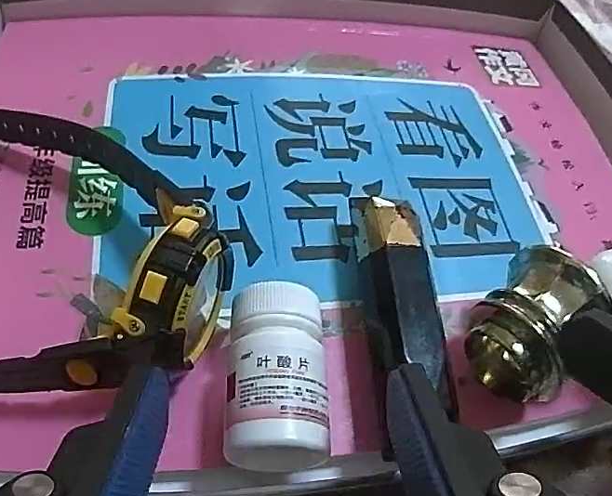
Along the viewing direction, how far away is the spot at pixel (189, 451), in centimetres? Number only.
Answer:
14.7
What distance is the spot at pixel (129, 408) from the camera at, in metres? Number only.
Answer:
0.098
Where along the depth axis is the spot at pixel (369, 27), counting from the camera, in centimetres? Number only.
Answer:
27.6
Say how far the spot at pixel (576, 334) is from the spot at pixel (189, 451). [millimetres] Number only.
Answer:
104
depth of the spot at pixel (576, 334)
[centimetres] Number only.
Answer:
12.4
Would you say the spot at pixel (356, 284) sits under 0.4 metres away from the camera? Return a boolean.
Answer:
True
